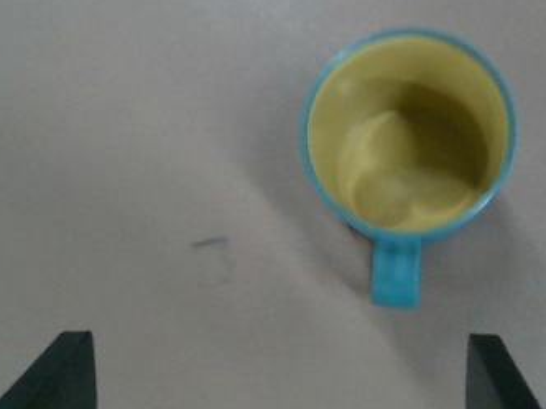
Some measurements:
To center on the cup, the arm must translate right.
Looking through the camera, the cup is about 33.9 cm away.
